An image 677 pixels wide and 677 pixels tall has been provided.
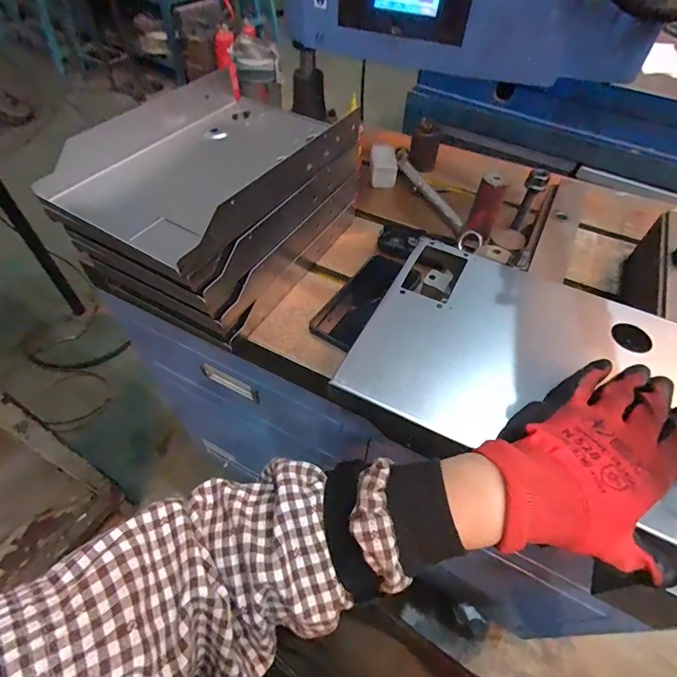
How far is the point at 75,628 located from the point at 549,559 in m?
0.63

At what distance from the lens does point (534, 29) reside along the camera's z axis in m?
0.56

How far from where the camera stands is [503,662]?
3.025ft

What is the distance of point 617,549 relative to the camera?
230mm

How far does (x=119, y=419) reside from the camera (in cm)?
125.9

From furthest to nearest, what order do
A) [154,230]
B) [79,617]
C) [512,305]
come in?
[154,230] > [512,305] > [79,617]

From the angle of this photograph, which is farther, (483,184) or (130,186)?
(483,184)

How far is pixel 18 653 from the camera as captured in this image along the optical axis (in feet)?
0.55

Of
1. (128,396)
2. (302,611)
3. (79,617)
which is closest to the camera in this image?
(79,617)

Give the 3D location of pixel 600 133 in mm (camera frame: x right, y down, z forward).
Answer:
(672, -526, 1020)

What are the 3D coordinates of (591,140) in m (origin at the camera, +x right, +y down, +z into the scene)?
(0.659, -0.515, 1.036)

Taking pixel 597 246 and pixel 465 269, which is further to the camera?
pixel 597 246

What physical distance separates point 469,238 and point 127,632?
0.57 metres

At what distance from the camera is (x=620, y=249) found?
0.62 metres

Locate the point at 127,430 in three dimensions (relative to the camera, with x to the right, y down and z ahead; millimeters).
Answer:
(-659, 287, 1245)

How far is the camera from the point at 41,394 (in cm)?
132.0

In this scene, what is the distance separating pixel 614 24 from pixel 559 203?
0.24 meters

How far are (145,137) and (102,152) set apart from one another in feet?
0.26

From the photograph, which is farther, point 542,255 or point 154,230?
point 542,255

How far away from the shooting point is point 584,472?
22.7 centimetres

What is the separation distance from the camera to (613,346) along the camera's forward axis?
33.5 cm

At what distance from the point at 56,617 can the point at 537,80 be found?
0.79 meters

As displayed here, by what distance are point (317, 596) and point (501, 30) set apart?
2.378 feet
